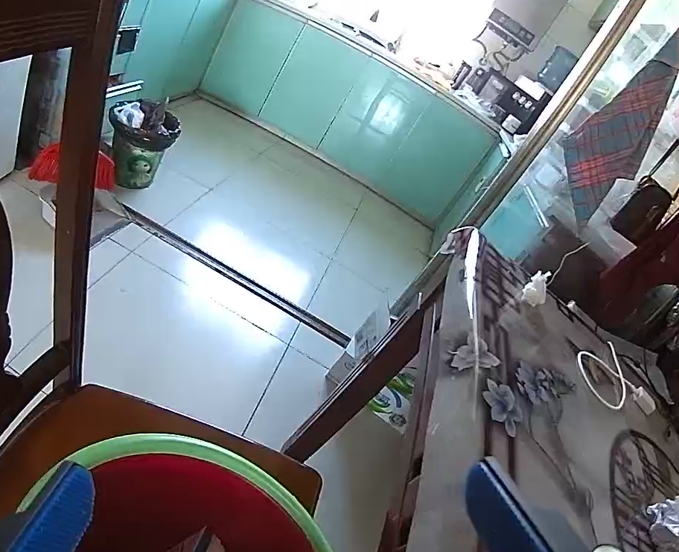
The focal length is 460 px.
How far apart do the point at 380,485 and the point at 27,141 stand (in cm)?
168.4

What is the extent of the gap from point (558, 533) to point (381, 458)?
128.6cm

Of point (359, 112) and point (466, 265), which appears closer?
point (466, 265)

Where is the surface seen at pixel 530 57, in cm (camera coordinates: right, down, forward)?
(123.7, -140.4, 250.5)

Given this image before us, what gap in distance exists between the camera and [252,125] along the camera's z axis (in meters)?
2.649

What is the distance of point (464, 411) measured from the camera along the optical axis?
1.306 feet

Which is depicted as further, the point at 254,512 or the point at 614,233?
the point at 614,233

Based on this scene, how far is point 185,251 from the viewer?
1.560 m

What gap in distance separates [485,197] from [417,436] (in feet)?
3.118

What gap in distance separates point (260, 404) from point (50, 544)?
1.193 metres

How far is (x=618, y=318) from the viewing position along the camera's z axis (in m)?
1.202

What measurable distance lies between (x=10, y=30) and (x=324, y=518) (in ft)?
3.737

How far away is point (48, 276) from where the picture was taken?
1.143m

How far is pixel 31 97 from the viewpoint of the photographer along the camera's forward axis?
1262 millimetres

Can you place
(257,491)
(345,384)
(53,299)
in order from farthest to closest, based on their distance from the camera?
(345,384)
(53,299)
(257,491)

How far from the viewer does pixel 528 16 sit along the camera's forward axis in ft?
7.795

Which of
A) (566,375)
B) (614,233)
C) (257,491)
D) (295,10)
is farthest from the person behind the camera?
(295,10)

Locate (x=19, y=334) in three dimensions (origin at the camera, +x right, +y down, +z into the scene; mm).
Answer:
(-820, 129, 967)

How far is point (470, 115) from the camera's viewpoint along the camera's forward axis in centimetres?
244.0

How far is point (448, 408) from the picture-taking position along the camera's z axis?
409mm

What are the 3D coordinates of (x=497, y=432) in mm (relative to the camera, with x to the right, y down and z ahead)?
(150, 139, 390)

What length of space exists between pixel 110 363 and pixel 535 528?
117.9 cm

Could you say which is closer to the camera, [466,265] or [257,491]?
[257,491]
